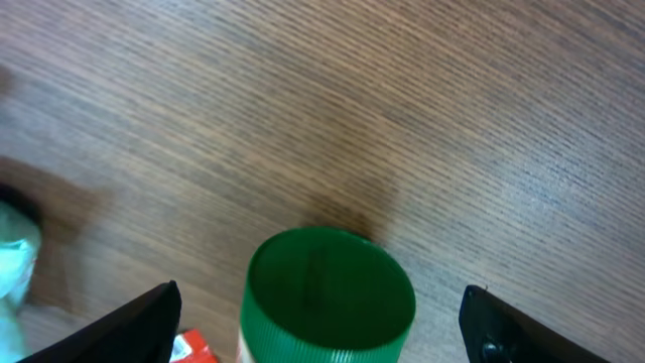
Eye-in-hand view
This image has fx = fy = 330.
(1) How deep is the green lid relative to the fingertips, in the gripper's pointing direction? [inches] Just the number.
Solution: 0.5
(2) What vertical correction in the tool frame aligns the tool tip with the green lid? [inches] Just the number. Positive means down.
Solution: 0.6
